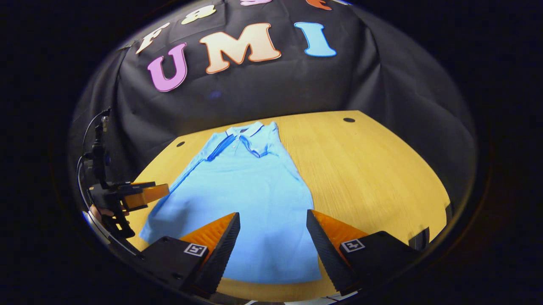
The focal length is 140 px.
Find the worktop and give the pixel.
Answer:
(373,170)

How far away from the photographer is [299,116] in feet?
2.025

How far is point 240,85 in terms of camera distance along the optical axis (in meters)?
0.540

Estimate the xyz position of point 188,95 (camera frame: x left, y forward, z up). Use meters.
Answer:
(0.424, 0.530, 0.352)

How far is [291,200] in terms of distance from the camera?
24.7 cm

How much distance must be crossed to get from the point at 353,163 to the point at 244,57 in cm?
63.8

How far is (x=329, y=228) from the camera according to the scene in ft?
0.317

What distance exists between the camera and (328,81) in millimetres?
532

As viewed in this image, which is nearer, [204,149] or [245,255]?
[245,255]

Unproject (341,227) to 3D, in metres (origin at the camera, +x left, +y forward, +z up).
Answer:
(-0.062, 0.094, -0.073)

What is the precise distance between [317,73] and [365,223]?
675 mm

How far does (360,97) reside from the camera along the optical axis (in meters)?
0.586

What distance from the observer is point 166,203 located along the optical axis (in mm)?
263

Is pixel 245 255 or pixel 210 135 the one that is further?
pixel 210 135

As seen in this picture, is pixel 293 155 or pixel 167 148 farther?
pixel 167 148

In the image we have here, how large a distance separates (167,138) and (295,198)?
0.846 meters

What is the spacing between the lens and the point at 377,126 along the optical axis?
1.390ft

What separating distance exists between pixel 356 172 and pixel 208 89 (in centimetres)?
70.2
